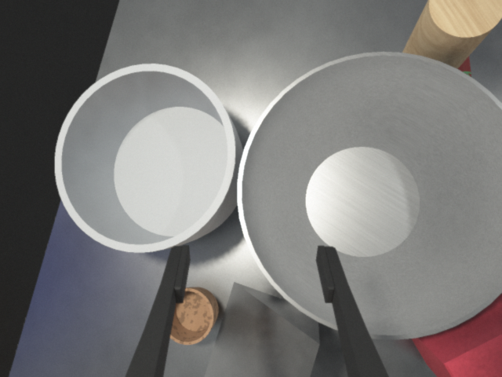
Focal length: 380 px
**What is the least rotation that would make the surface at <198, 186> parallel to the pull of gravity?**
90°.

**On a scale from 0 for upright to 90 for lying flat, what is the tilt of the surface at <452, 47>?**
0°.

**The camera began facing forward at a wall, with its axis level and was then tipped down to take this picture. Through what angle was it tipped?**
79°.

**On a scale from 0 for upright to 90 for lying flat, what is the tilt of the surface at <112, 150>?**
7°.

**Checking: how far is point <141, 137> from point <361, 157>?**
145 mm.

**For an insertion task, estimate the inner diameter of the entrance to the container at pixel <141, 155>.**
93 mm.

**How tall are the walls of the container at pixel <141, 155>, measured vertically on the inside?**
50 mm.

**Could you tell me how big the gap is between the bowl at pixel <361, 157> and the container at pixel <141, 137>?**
5 mm.

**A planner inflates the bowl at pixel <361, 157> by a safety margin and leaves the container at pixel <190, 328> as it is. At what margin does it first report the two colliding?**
52 mm.

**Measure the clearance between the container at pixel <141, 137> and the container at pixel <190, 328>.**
26 mm.

